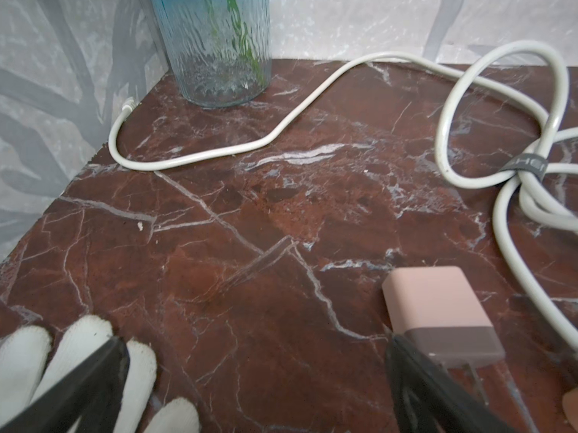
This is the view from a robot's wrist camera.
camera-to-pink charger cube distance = 5.2 inches
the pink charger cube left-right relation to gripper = right
